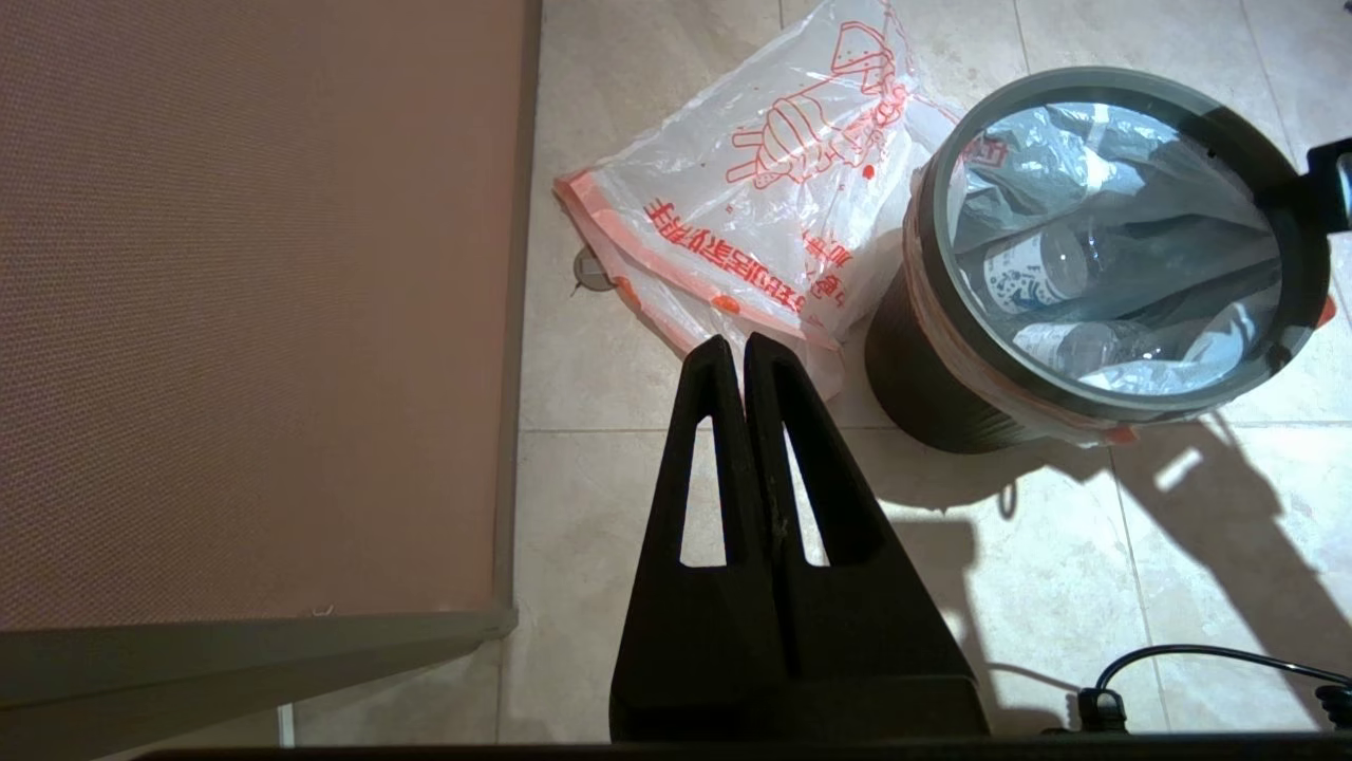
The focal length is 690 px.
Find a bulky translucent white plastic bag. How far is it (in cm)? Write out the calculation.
Pixel: (739, 212)
Edge pixels: (646, 319), (954, 114)
Size in pixels = sqrt((954 - 646)^2 + (319 - 114)^2) = 370 px
Physical size ≈ 40.6 cm
Depth = focal length * physical size / size in pixels = 690 * 40.6 / 370 = 75.7 cm
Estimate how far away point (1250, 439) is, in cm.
71.1
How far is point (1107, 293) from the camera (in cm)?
48.8
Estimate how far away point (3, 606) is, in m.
0.177
